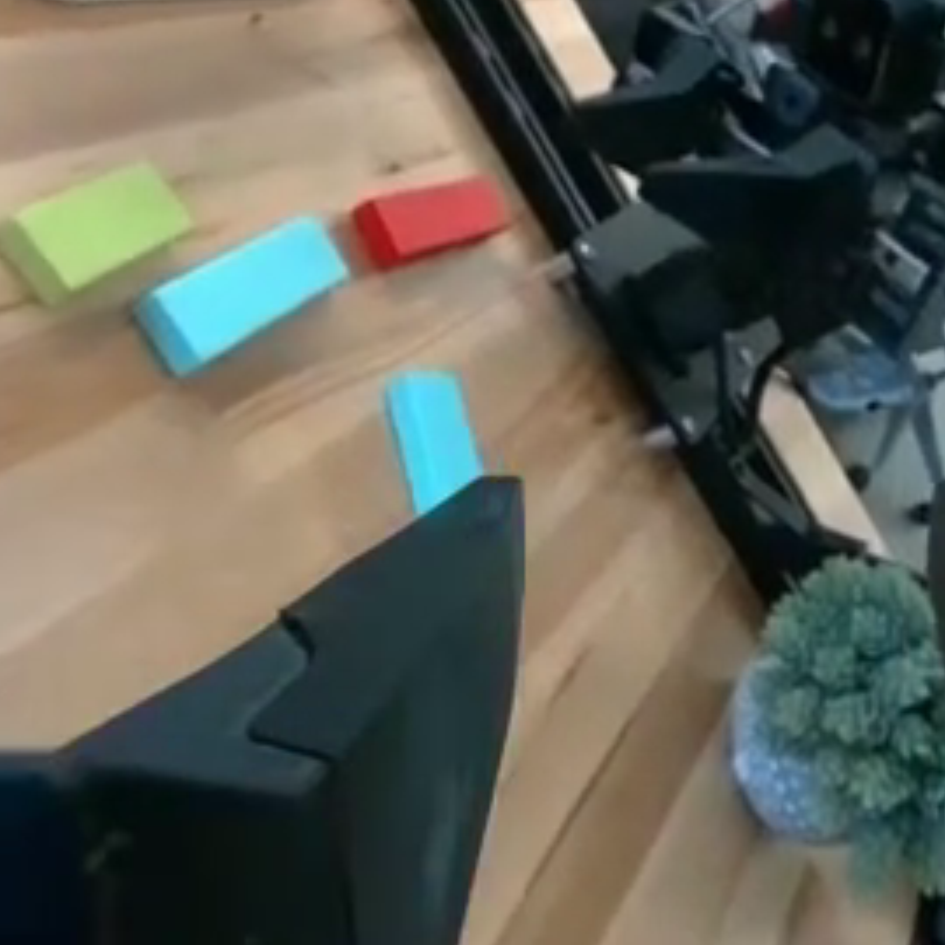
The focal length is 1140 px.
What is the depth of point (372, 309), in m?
0.475
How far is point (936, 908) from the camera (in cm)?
62.5
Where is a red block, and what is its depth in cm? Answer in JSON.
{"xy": [414, 222], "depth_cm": 49.9}
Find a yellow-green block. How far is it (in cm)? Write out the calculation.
Position in the image: (82, 236)
Edge pixels: (73, 191), (115, 272)
Apparent size = sqrt((115 - 73)^2 + (272 - 191)^2) = 91 px
Physical size: about 2.9 cm
Distance from the camera = focal length * physical size / apparent size = 1140 * 2.9 / 91 = 36.3 cm
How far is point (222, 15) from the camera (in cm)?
47.3
